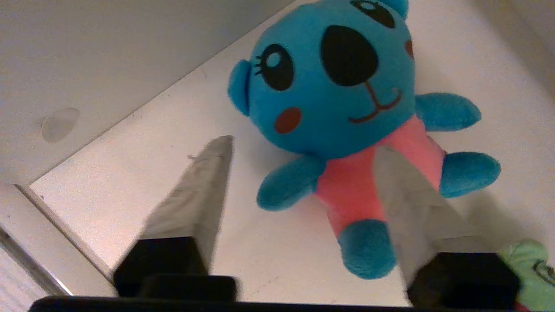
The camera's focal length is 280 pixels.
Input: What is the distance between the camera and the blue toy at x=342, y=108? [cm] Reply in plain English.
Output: Roughly 14.6 cm from the viewpoint.
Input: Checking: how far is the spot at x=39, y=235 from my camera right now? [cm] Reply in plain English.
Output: Close to 17.9 cm.
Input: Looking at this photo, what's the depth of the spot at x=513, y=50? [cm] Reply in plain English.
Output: I'd estimate 30.8 cm.
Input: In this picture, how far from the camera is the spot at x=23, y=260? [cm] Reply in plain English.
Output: The depth is 17.6 cm.
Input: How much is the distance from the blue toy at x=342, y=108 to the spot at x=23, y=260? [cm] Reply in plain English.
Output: roughly 21.7 cm
